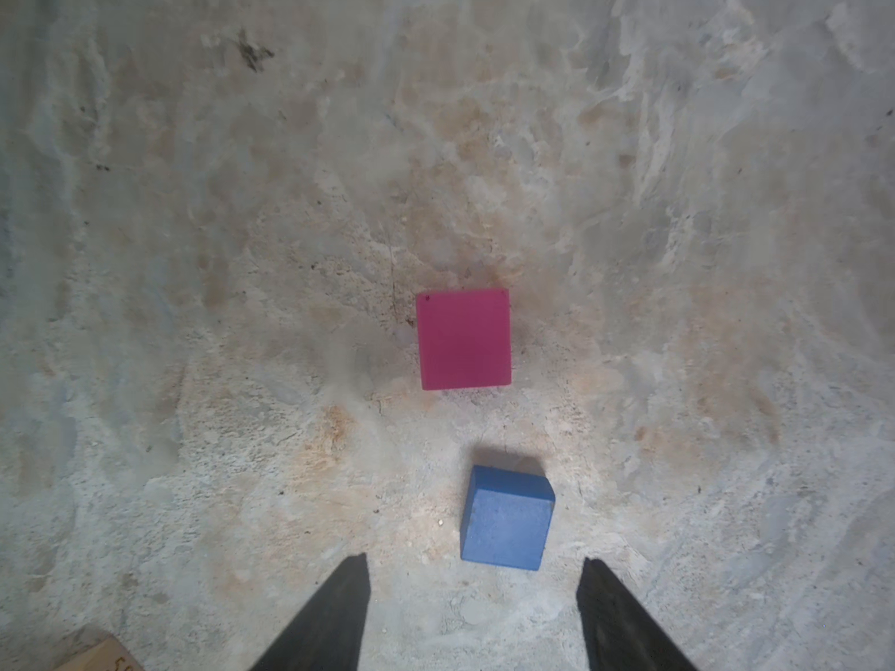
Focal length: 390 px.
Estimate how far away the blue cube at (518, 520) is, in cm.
14.1
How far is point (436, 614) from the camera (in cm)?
16.2
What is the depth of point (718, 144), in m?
0.131
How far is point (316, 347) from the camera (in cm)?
13.8
